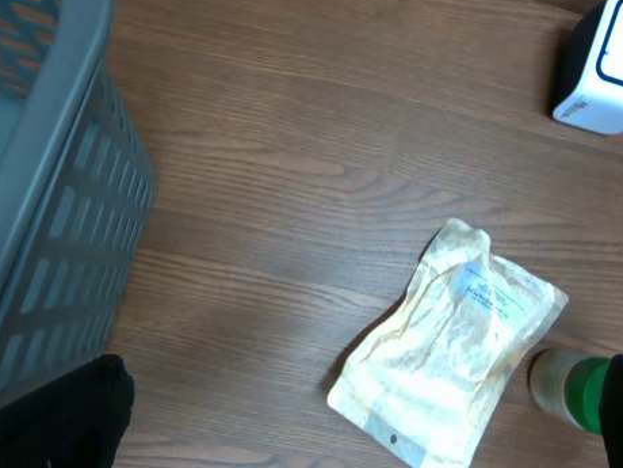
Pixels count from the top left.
How far does the packet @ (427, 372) sit from the gripper fingertips, in millimetres? Just the number.
344

How far is the grey plastic lattice basket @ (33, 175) from where the fingertips are, in millimetres? Just the number.
141

